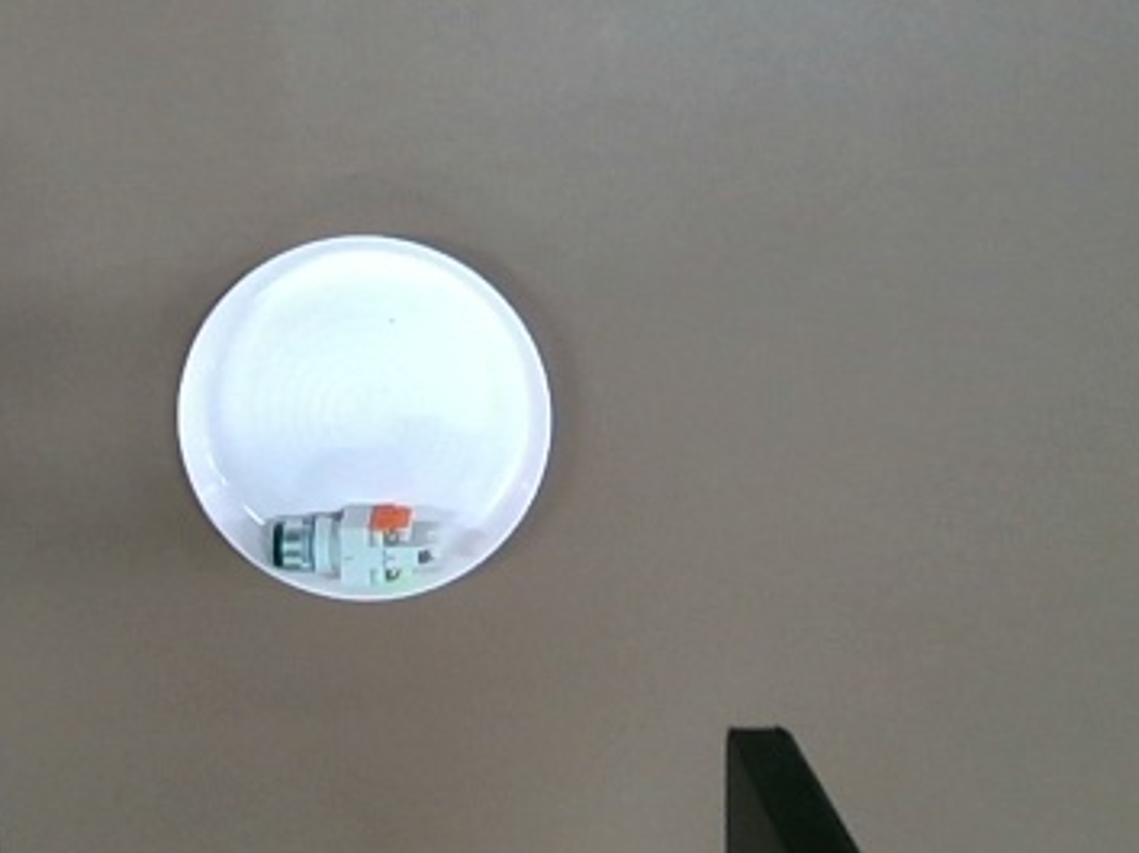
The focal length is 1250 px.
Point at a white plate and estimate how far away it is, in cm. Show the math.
Location: (371, 358)
Endpoints: (178, 418), (551, 418)
Apparent size = 551 - 178 = 373 px
Real size ≈ 18.5 cm
Distance from the camera = focal length × real size / apparent size = 1250 × 18.5 / 373 = 62.0 cm
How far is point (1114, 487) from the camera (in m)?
0.626
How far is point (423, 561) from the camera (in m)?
0.623
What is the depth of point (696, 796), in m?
0.656
